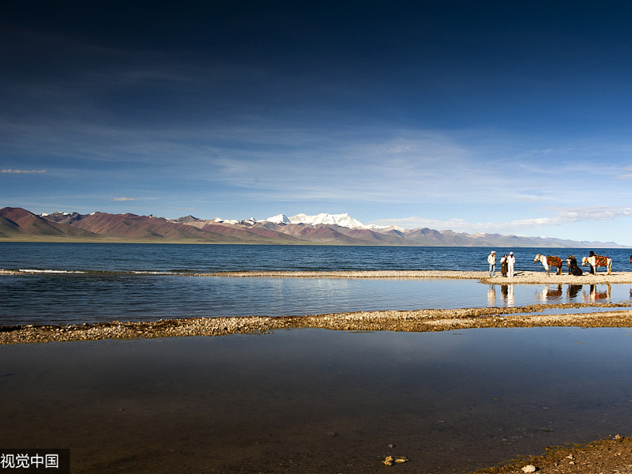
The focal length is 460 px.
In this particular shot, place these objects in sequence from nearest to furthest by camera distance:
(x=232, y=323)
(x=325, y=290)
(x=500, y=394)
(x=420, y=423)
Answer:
(x=420, y=423) → (x=500, y=394) → (x=232, y=323) → (x=325, y=290)

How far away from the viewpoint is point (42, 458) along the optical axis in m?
7.57

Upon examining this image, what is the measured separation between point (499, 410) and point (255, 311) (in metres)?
17.8

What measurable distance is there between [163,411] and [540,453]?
7187 mm

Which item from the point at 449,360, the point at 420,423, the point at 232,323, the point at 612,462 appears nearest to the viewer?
the point at 612,462

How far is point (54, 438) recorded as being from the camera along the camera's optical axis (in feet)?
27.2

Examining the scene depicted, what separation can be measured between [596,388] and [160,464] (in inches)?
390

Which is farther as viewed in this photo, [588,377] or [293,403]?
[588,377]

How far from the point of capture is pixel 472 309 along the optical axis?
24.9 meters

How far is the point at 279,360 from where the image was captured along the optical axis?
1387 cm

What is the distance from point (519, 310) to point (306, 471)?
2104 cm

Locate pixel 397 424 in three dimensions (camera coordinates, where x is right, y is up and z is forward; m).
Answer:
(1.58, -3.63, 8.75)

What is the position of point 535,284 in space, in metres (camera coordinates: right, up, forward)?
(21.30, -4.68, 43.67)

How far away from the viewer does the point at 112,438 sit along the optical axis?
8244 millimetres

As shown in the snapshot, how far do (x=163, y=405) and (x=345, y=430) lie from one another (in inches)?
160

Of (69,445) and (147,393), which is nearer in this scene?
(69,445)

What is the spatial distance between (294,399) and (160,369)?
183 inches

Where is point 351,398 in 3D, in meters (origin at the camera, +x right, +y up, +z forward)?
(0.82, -3.67, 10.31)

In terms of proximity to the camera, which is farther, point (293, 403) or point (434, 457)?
point (293, 403)

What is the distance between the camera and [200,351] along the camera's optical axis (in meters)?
15.2

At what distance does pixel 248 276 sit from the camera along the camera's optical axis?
187 feet

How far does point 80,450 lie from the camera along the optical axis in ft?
25.5

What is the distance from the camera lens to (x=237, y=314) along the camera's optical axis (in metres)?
24.9
